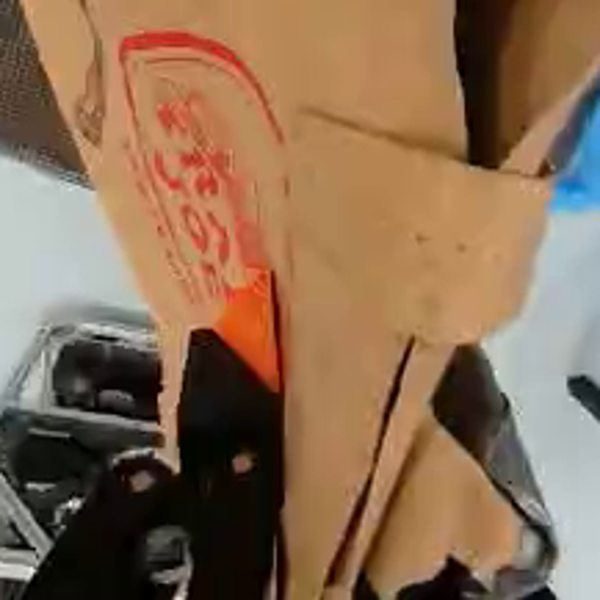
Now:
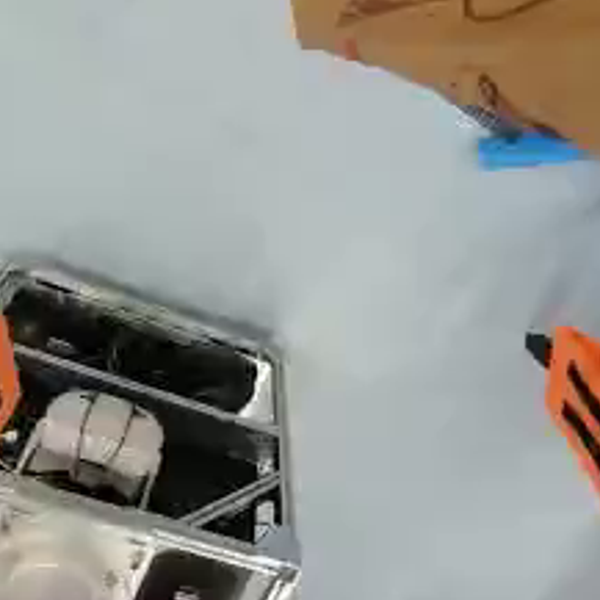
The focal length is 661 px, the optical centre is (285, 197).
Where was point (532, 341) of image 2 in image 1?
[574, 384]
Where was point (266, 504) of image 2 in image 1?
out of view
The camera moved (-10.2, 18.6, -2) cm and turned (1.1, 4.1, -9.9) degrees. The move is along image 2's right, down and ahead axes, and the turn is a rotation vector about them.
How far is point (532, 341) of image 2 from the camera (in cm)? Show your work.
Same point in image 1: (574, 384)
Lens distortion: small
Corrected for the turn = (574, 384) rotated by (-1.1, -4.1, 9.9) degrees = (485, 435)
Disparity in y = 435 - 341 = 94 px
Pixels from centre = 435 - 197 = 238 px
Depth = (focal length * move down - pixels from centre * move ahead) / disparity = (661 * 18.6 - 238 * (-2)) / 94 = (12294.6 - (-476)) / 94 = 12770.6 / 94 = 135.9 cm
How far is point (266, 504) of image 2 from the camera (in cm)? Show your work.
Same point in image 1: out of view, so can't triangulate
Depth by eye ~ 98.6 cm
